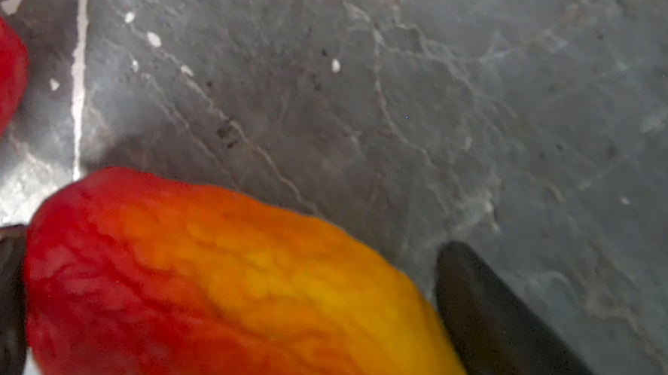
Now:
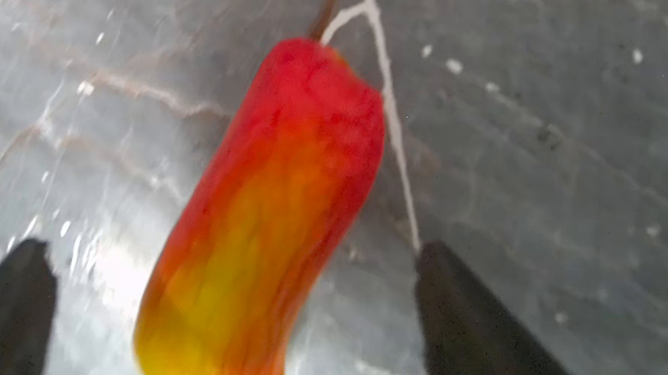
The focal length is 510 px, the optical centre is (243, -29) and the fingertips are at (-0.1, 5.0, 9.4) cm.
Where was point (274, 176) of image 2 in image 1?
out of view
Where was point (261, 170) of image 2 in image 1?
out of view
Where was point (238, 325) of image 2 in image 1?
out of view
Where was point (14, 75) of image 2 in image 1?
out of view
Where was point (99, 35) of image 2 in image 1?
out of view
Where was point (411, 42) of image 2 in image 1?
[115, 4]
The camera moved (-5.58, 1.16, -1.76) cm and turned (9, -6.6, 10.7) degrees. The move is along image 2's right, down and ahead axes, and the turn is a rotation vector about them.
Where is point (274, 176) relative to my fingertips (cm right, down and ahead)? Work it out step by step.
In image 1: out of view, so can't triangulate
Estimated depth ≈ 9.9 cm
Right of the camera ≈ 0.6 cm
Down from the camera ≈ 3.8 cm
From the fingertips = (right, down, depth) - fingertips = (0.6, 3.8, 9.9) - (-0.1, 5.0, 9.4) = (0.7, -1.2, 0.5) cm
Is that point where the fingertips would close? maybe
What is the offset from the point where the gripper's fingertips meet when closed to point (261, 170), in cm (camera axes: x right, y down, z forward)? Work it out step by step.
In image 1: out of view, so can't triangulate
Estimated depth ≈ 10.0 cm
Right of the camera ≈ 0.4 cm
Down from the camera ≈ 3.7 cm
From the fingertips = (right, down, depth) - fingertips = (0.4, 3.7, 10.0) - (-0.1, 5.0, 9.4) = (0.5, -1.3, 0.6) cm
Is that point where the fingertips would close? maybe
